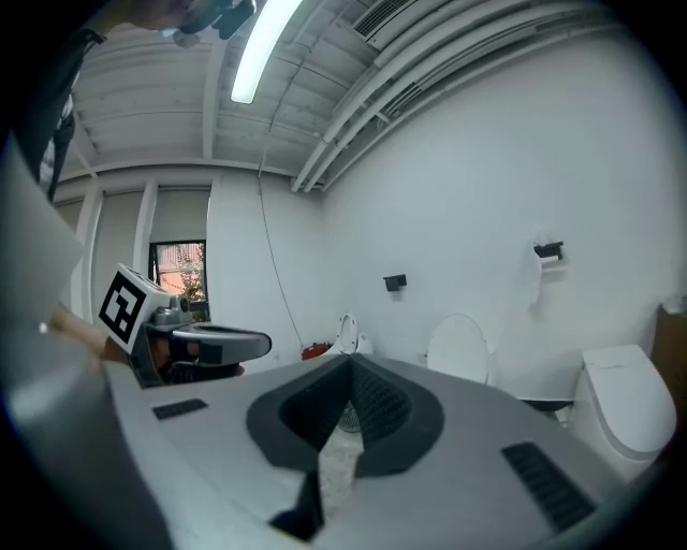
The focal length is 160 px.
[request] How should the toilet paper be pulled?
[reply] Gently, so it doesn't tear early.
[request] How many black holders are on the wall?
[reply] Two.
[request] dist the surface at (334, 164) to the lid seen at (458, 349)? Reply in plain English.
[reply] Best guess: 2.62 m.
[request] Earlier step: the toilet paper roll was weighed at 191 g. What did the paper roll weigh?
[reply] 191 g.
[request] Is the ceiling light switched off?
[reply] No, it's on.
